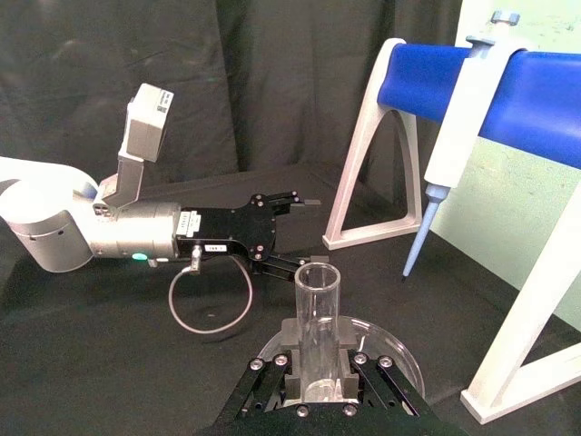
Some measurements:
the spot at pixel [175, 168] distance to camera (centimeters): 75.5
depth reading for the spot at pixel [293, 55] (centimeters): 71.9
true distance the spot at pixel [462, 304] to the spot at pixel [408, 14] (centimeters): 58.9
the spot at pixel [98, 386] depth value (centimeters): 33.2
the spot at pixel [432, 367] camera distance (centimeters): 35.1
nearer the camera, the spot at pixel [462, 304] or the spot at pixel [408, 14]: spot at pixel [462, 304]
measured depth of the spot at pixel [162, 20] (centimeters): 61.5
